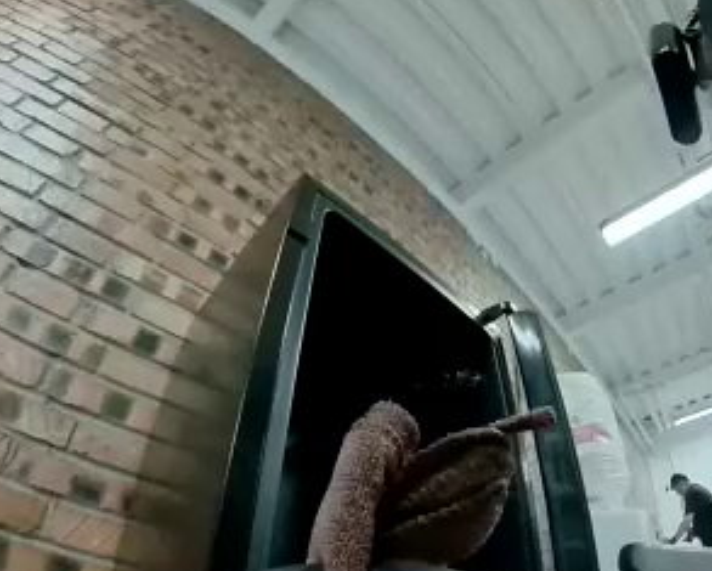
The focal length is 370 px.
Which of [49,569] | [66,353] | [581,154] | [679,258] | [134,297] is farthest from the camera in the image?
[679,258]

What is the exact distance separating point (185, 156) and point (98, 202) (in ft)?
0.898

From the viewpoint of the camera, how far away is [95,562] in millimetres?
314

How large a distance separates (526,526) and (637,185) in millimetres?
2639

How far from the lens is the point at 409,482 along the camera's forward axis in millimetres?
98

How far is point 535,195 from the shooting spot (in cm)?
228.6

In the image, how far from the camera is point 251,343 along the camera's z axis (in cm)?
24.1

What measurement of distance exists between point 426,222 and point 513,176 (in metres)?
0.850

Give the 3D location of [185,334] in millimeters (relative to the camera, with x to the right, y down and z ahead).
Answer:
(-291, 75, 590)

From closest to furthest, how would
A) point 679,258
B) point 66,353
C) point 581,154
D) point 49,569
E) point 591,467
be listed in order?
point 49,569 < point 66,353 < point 591,467 < point 581,154 < point 679,258

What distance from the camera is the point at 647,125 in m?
1.851

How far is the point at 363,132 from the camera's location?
170.9cm

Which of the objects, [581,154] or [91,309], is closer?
[91,309]

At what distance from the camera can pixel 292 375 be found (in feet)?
0.785

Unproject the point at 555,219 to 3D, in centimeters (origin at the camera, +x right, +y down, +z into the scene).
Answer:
(135.7, -49.2, 239.6)

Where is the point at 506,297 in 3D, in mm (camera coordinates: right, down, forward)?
(832, 48, 1964)

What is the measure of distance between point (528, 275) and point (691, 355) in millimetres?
2328

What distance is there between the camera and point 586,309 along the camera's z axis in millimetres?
2869

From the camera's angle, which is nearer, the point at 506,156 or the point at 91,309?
the point at 91,309

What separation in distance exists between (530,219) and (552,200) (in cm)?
19.5

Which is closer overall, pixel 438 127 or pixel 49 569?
pixel 49 569

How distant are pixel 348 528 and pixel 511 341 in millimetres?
480

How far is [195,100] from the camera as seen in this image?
97.3 centimetres
